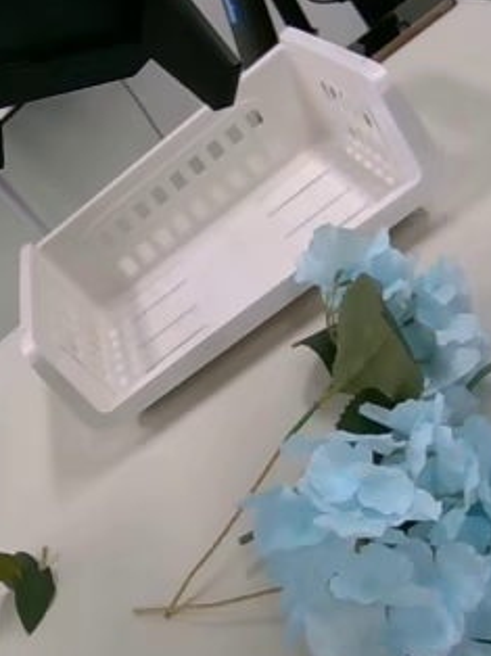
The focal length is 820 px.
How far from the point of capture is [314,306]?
0.70 meters

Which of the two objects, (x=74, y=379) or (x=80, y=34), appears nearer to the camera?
(x=80, y=34)

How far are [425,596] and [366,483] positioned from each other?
0.182 ft

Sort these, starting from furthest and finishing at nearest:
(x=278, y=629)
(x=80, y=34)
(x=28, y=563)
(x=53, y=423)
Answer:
(x=53, y=423), (x=28, y=563), (x=278, y=629), (x=80, y=34)

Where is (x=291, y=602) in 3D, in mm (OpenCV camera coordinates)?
(21, 128, 382)

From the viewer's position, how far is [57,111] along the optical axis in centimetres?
232.9

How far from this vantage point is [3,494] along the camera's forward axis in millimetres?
781

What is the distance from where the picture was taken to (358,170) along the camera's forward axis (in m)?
0.80

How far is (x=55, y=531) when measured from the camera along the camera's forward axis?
0.68 metres

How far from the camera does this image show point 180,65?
34.6 cm

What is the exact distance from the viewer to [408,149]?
665mm

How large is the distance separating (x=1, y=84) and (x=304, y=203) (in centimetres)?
51.8

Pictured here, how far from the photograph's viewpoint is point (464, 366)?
1.593 ft

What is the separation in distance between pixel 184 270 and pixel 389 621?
0.55 m

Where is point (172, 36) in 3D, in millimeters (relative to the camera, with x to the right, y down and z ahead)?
(-31, -119, 344)

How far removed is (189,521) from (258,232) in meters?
0.34

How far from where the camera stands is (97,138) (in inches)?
94.71

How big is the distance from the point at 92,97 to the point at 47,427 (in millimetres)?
1710

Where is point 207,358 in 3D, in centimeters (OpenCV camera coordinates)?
(-3.2, 2.6, 69.1)

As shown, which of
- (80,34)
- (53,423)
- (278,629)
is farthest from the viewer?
(53,423)

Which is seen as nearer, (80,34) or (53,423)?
(80,34)

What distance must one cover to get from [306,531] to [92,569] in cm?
29.5

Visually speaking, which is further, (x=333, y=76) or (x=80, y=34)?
(x=333, y=76)
